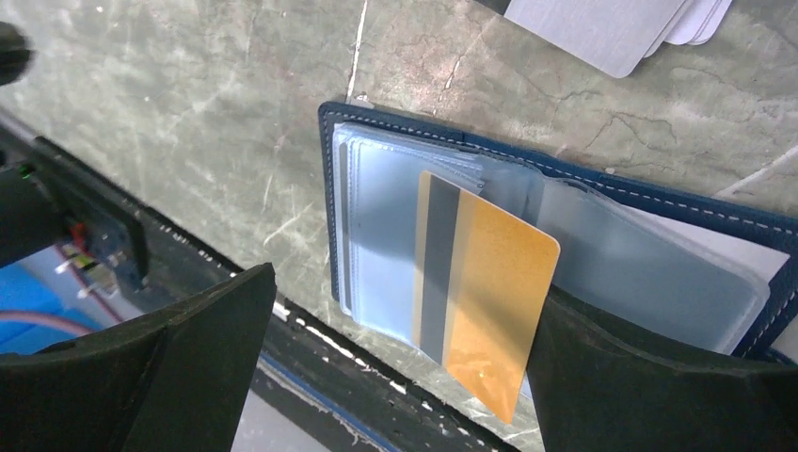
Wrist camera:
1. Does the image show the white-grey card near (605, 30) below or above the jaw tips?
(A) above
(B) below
A
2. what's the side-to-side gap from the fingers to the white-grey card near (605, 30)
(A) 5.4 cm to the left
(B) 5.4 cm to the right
B
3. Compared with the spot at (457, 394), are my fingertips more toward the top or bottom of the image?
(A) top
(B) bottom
A
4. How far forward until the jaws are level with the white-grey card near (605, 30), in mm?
17 mm.
